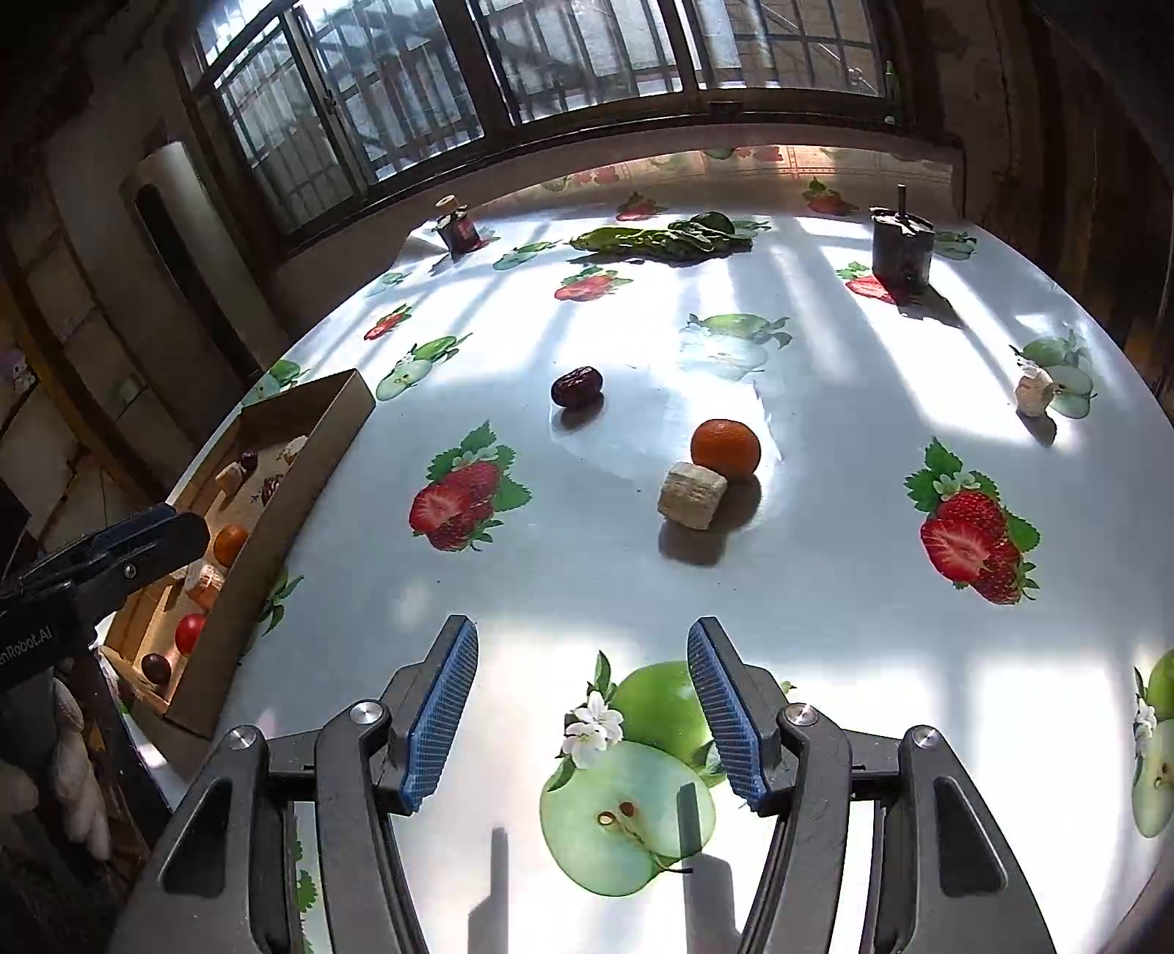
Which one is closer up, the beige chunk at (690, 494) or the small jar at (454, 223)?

The beige chunk

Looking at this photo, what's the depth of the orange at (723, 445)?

18.4 centimeters

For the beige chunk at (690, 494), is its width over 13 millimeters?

Yep

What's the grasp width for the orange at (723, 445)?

3.1 centimeters

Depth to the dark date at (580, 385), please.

25.2 centimeters

